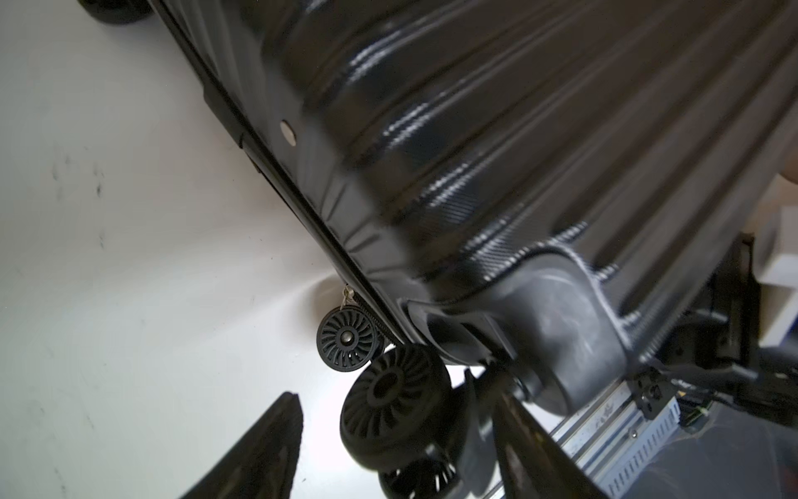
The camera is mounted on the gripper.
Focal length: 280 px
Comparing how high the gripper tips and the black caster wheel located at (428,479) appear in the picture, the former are higher.
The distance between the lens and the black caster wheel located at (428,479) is 111 millimeters.
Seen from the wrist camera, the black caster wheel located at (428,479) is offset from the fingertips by 12 millimeters to the right.
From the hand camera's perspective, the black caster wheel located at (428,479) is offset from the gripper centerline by 40 millimeters down.
